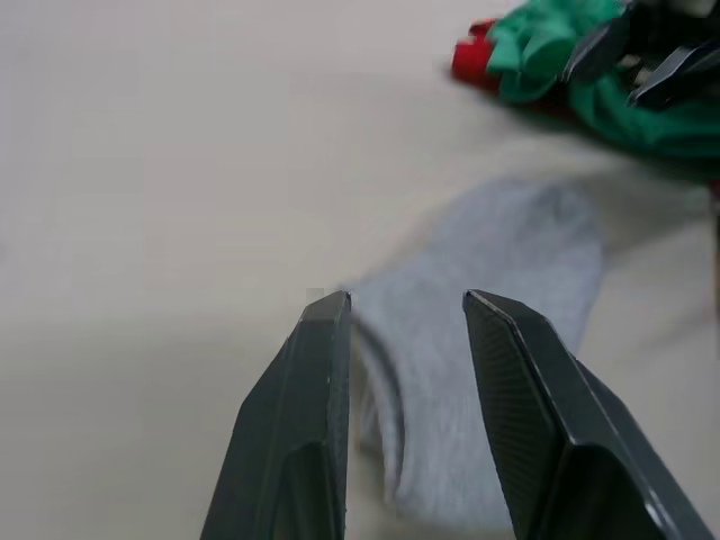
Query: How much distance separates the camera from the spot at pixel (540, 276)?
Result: 8.1 inches
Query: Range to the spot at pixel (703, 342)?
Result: 8.0 inches
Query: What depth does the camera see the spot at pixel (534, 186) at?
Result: 10.0 inches
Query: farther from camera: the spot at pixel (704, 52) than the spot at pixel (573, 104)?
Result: no
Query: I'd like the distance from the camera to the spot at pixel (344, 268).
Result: 7.0 inches
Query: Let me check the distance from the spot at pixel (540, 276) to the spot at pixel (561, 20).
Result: 8.9 inches
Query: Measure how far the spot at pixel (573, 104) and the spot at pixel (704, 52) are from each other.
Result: 4.6 inches
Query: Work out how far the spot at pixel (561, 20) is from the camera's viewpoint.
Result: 12.6 inches
